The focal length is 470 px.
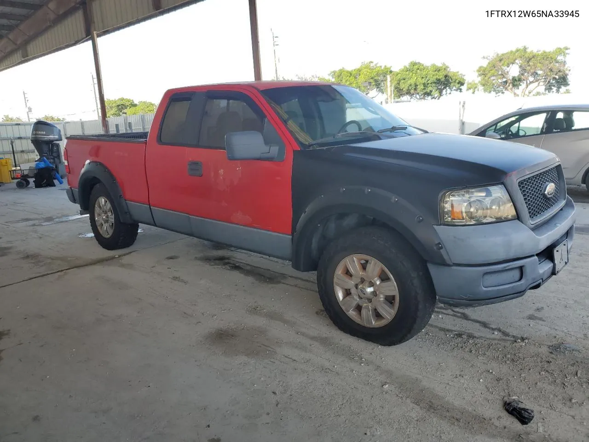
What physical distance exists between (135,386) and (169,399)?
0.30 metres

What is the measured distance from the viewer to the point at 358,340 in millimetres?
3393

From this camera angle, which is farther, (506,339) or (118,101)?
(118,101)

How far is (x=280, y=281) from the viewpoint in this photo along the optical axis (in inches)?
184

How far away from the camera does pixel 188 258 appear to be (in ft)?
18.1

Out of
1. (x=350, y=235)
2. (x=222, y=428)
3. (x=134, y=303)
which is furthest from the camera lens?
(x=134, y=303)

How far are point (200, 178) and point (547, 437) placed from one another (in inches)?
129

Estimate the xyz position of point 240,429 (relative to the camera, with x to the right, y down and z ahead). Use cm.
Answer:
(-29, 111, 249)

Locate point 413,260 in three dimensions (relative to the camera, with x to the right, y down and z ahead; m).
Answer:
(0.76, 0.25, 2.98)

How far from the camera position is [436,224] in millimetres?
2809

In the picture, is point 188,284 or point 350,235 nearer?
point 350,235

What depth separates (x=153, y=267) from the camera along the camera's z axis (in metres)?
5.25

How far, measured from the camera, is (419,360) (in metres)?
3.11

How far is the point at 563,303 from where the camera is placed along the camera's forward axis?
3.87 meters

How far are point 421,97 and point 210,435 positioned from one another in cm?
4383

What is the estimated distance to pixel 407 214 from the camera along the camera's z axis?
9.52 feet

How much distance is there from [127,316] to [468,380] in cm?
272

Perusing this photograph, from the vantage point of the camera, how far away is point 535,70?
36.0 m

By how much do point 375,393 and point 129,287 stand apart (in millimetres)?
2855

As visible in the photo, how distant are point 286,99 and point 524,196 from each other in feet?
6.71

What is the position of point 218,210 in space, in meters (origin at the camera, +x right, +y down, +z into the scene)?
(-0.69, -0.10, 4.23)

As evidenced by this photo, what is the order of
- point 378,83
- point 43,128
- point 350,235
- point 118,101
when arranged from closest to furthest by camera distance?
1. point 350,235
2. point 43,128
3. point 378,83
4. point 118,101

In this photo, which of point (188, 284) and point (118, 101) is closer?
point (188, 284)
